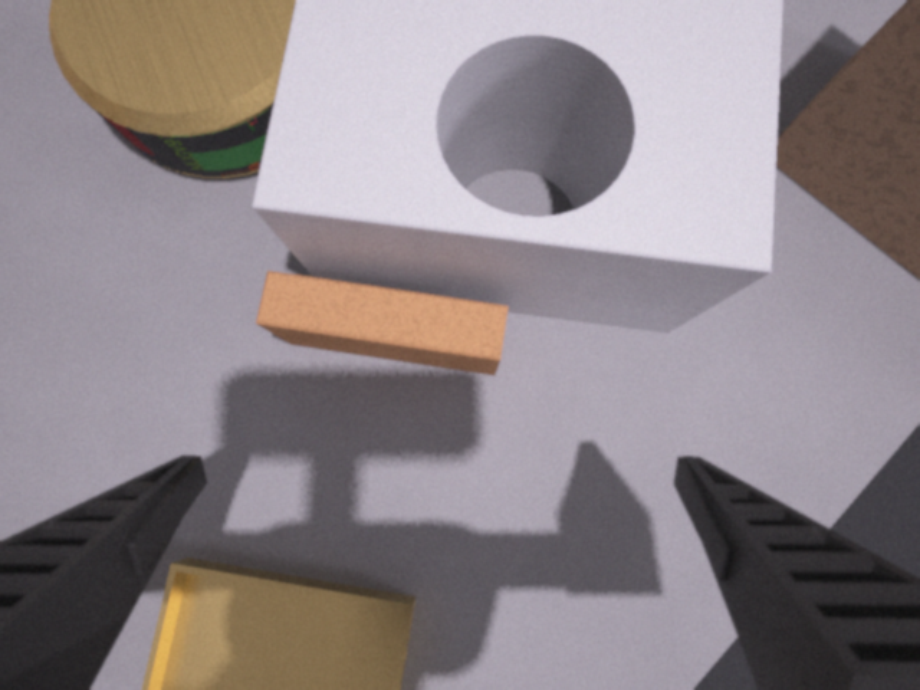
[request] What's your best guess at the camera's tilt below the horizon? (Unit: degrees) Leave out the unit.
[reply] 80
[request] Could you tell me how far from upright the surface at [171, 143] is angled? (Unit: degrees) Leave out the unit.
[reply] 0
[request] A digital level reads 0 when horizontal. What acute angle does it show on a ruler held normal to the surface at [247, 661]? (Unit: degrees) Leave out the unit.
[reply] 90
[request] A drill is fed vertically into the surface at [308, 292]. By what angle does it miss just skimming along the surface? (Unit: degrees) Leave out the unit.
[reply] 90
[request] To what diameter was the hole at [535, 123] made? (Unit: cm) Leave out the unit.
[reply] 4
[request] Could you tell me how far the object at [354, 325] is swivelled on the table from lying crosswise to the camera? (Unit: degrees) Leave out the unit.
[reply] 9
